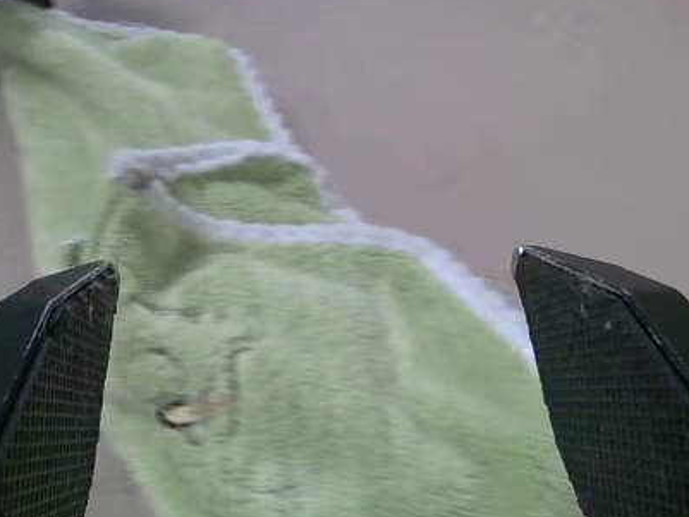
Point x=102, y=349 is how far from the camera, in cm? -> Around 9.3 centimetres
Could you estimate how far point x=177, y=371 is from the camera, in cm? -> Around 17.6 centimetres
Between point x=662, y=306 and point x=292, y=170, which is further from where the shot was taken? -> Point x=292, y=170
